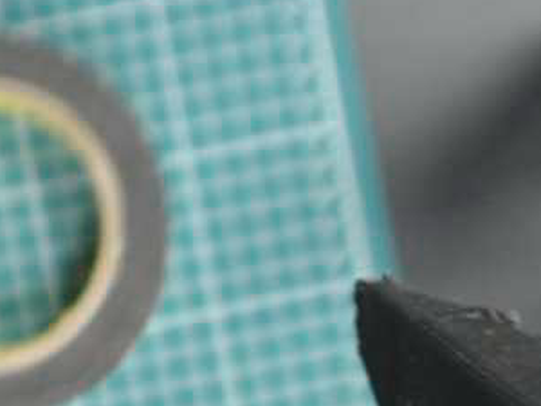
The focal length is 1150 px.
Q1. How far is the surface at 197,197 from the surface at 172,349? (Unit: metres) Roughly is fine. Return JSON.
A1. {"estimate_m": 0.05}

Q2. how far away is the surface at 197,197 from the camera in this shot
(Unit: metres) Roughly is fine. Return JSON.
A2. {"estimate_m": 0.36}

Q3. What's the range from the camera to the surface at 64,276? (Unit: metres) Roughly is fine. Return JSON.
A3. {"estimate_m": 0.36}

Q4. What's the camera depth reading for the surface at 76,345? (Unit: metres) Roughly is fine. Return JSON.
A4. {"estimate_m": 0.34}

Q5. What is the distance between the camera and the surface at 45,17? (Unit: metres) Roughly is fine. Return JSON.
A5. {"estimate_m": 0.36}

